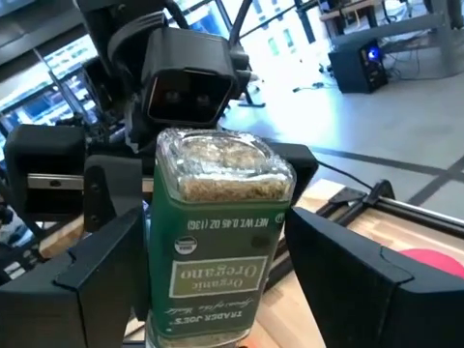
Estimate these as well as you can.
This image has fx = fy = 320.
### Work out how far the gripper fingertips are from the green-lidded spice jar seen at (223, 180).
That's about 0.9 inches.

